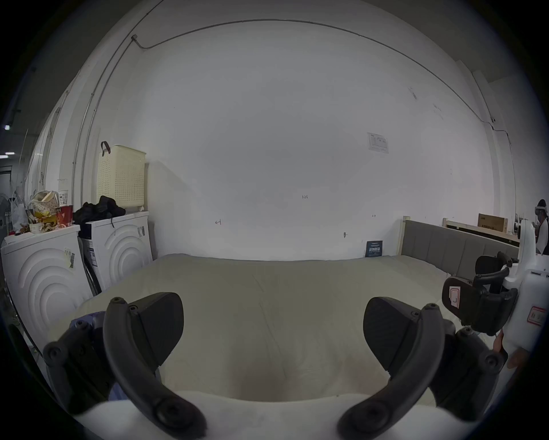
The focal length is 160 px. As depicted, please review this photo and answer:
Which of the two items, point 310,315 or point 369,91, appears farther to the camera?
point 369,91

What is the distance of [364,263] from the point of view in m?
1.039

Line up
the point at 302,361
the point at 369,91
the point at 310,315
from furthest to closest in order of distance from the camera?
the point at 369,91
the point at 310,315
the point at 302,361

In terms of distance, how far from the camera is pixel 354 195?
116.3 centimetres

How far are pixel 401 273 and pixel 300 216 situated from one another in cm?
81.5

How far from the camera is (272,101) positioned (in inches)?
41.71

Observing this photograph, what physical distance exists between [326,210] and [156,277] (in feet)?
3.980

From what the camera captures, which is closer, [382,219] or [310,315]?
[310,315]

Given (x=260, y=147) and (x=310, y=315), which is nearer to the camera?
(x=310, y=315)

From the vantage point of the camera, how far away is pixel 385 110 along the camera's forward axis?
41.54 inches

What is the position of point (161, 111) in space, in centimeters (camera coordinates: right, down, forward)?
(-105.8, -101.9, 103.0)

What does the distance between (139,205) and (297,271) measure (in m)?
1.296

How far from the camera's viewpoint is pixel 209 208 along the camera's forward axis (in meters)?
1.157

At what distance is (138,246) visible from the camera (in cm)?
90.5

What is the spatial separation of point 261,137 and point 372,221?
3.623ft

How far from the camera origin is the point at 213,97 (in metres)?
1.040

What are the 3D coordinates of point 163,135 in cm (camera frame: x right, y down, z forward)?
(-97.1, -73.8, 106.8)

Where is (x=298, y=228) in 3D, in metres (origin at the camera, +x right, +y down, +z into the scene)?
(0.172, 0.055, 1.184)

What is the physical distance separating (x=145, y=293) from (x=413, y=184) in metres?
2.131

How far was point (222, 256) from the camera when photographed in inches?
47.32

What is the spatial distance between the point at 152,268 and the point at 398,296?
4.568 ft

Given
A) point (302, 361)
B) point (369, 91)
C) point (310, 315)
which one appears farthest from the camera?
point (369, 91)

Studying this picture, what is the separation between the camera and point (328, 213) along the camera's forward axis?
117.7 cm
